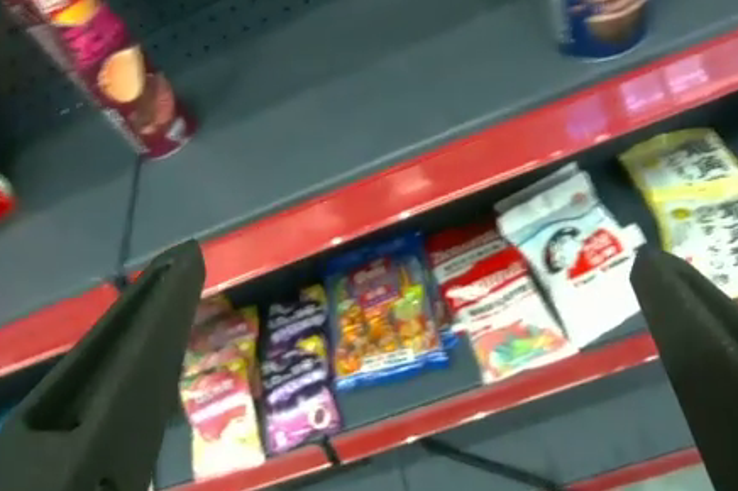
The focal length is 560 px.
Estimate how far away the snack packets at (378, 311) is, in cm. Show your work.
Actual size ≈ 16.4 cm
Opposite edges: (332, 323), (439, 297)
Size in the image = √((439 - 332)² + (323 - 297)²) = 110 px
Distance from the camera = focal length · actual size / size in the image = 560 · 16.4 / 110 = 83.5 cm
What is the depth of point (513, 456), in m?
1.062
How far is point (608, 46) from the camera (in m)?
0.393
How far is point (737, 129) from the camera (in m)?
0.823
